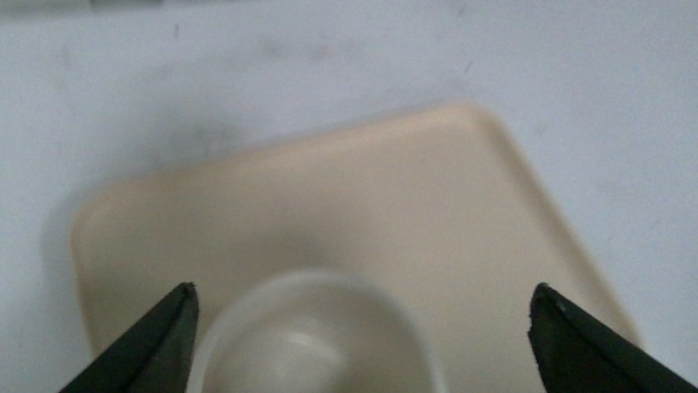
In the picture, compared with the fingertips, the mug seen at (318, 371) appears lower.
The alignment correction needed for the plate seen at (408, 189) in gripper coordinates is 2.3 in to the right and 3.7 in down.
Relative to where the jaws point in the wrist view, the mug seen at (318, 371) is 5.5 in down.
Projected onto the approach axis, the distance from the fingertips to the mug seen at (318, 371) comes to 3.6 in.
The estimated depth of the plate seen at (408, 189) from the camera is 12.7 in.
